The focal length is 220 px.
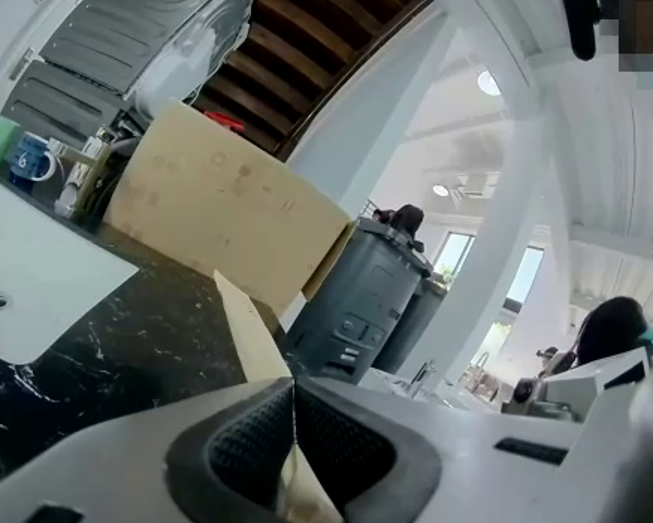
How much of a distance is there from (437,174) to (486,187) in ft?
4.390

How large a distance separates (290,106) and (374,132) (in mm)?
1225

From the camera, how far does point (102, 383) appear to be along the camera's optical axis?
0.308ft

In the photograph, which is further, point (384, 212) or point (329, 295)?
point (384, 212)

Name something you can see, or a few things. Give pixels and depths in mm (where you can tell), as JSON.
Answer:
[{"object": "cardboard sheet", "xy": [215, 211], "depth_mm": 435}, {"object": "box", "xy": [251, 329]}]

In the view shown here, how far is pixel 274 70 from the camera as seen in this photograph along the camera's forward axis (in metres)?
1.490

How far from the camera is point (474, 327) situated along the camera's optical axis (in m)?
0.993

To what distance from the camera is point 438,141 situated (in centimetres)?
531.5

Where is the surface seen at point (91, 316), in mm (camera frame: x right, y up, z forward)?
(-207, -48, 134)

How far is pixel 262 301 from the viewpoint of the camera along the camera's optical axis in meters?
0.548

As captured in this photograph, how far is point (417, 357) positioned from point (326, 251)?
36.09 inches

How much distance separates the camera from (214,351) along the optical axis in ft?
0.729

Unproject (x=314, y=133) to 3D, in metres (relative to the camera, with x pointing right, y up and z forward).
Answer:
(-0.082, 1.135, 1.860)

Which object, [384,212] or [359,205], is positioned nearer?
[359,205]

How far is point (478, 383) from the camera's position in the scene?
4.519 metres

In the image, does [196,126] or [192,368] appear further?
[196,126]

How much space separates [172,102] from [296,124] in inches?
67.51

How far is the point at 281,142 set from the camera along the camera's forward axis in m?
1.977
